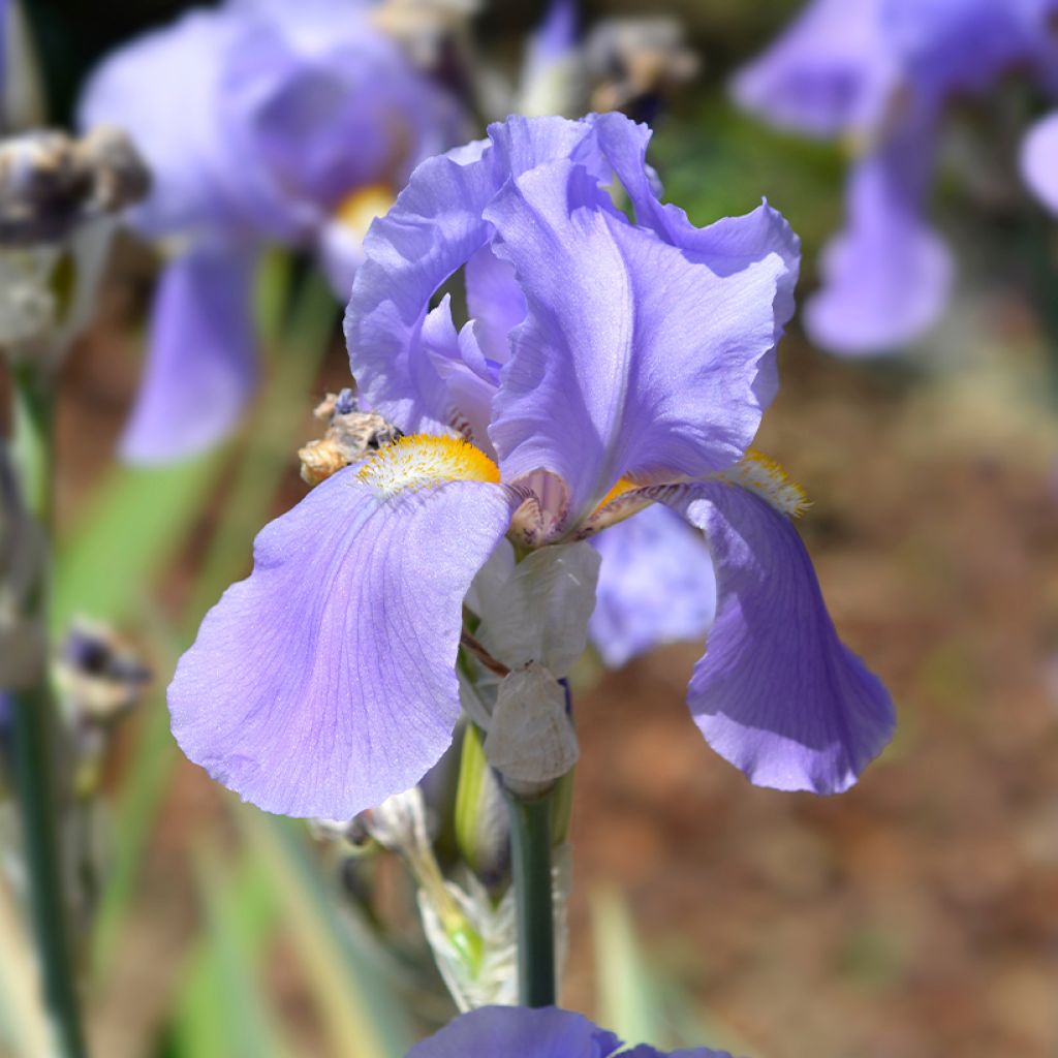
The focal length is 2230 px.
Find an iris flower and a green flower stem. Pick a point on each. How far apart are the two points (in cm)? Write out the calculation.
Iris flower: at (534, 468), depth: about 34.1 cm
Green flower stem: at (533, 898), depth: about 34.5 cm
Gap across the image: about 6.6 cm
Depth gap = 34.5 - 34.1 = 0.4 cm
Distance = sqrt(gap across the image^2 + depth gap^2) = sqrt(6.6^2 + 0.4^2) = 6.6 cm
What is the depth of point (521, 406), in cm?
33.3
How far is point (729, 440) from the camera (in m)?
0.333
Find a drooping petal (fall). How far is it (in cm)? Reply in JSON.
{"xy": [341, 645], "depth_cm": 31.9}
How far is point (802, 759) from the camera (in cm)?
33.6
